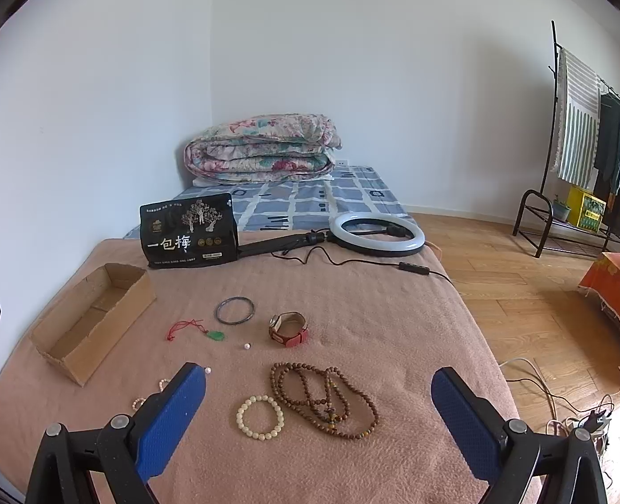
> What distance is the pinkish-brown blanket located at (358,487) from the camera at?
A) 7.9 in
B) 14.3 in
A)
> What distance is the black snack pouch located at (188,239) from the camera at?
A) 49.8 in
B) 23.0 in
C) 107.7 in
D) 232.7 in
B)
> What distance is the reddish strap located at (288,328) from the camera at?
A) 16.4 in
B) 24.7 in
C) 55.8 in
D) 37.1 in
A)
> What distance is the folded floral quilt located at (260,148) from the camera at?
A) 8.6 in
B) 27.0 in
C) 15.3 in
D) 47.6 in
D)
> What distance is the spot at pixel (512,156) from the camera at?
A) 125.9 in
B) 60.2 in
B)
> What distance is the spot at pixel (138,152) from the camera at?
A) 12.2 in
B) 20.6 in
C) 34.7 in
C)
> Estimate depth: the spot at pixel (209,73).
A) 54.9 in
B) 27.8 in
A)
